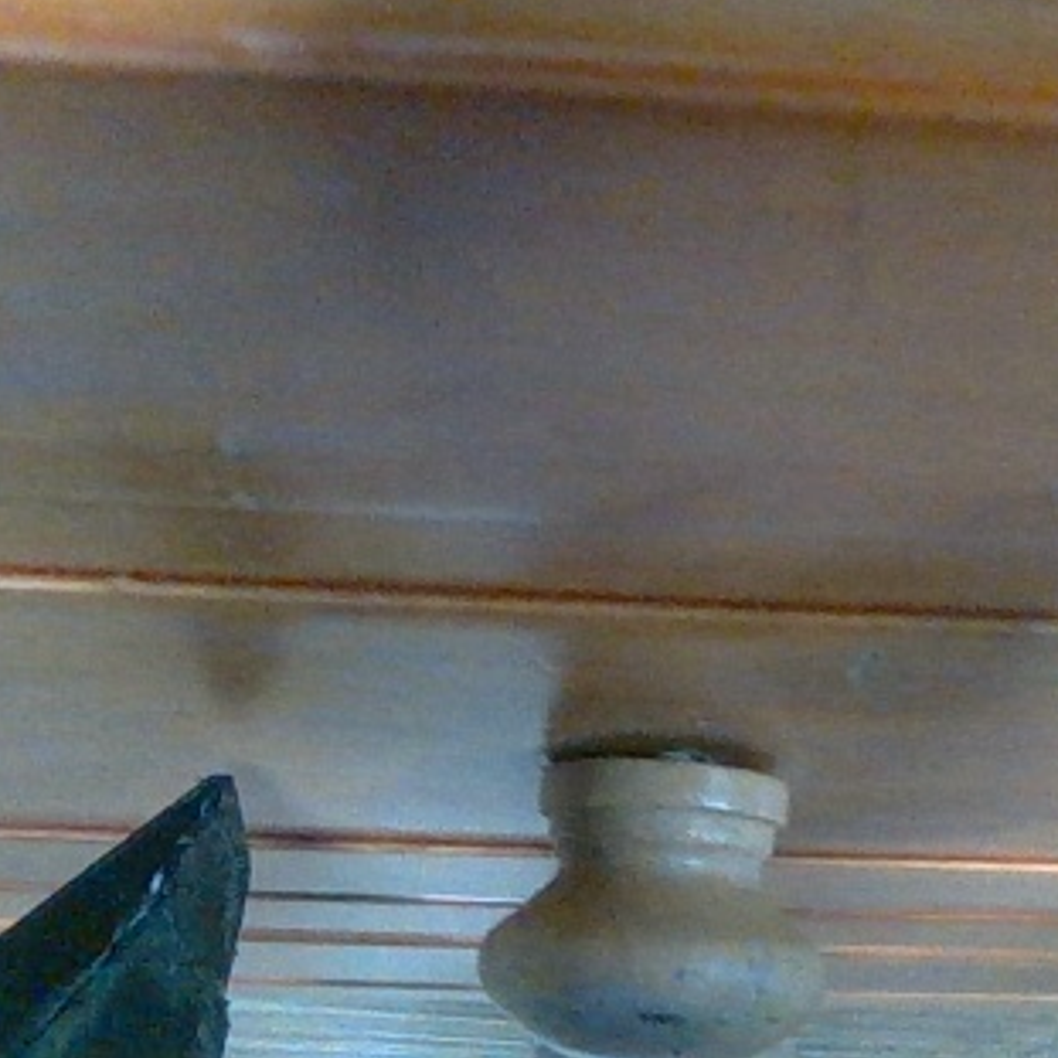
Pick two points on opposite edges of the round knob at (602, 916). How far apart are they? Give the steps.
True span ≈ 2.1 cm
Endpoints: (483, 940), (767, 885)
Apparent span = sqrt((767 - 483)^2 + (940 - 885)^2) = 289 px
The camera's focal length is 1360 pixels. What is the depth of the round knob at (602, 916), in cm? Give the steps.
Depth = focal length * true span / apparent span = 1360 * 2.1 / 289 = 9.9 cm
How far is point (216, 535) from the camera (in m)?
0.071
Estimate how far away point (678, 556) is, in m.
0.070
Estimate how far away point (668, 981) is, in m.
0.090
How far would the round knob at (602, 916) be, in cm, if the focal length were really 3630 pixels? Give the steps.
Depth = focal length * true span / apparent span = 3630 * 2.1 / 289 = 26.4 cm
